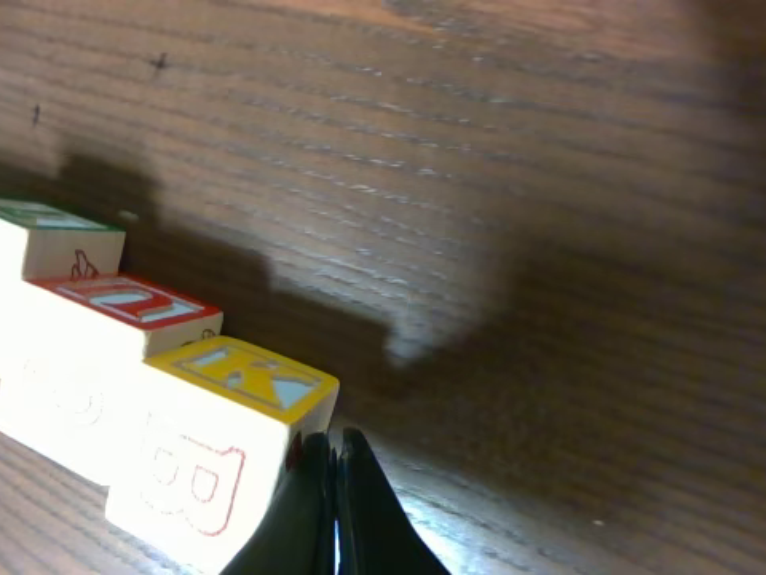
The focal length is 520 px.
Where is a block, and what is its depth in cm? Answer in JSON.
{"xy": [112, 320], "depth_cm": 8.9}
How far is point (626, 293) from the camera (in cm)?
9.0
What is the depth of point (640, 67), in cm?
8.7
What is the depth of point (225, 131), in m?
0.113
